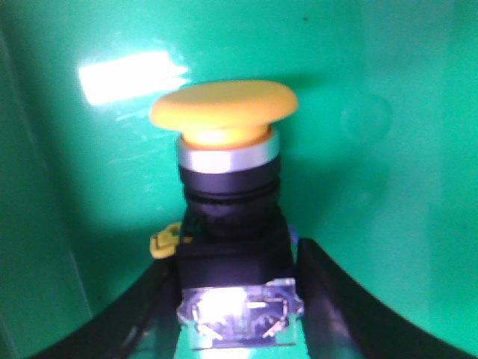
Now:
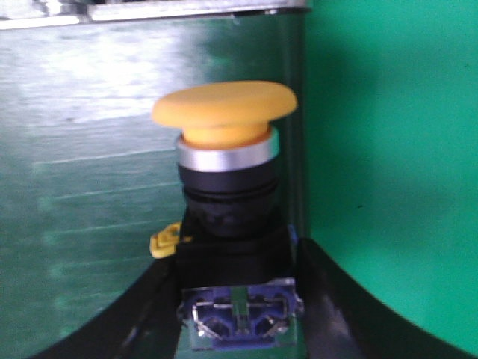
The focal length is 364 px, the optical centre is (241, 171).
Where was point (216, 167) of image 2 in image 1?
moved
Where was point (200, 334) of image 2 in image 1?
moved
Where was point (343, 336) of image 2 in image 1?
on the gripper
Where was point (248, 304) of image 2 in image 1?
moved
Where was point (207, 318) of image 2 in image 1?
moved
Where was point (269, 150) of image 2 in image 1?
moved
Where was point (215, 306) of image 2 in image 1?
moved
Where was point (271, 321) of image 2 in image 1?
moved
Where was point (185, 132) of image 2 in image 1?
moved
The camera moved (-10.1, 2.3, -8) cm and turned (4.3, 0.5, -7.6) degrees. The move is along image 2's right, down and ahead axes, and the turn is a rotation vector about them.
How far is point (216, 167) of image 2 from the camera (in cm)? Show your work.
In image 1: it moved, so can't triangulate
Depth ≈ 8.9 cm
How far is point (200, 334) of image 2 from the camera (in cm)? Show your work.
In image 1: it moved, so can't triangulate
Depth ≈ 9.9 cm
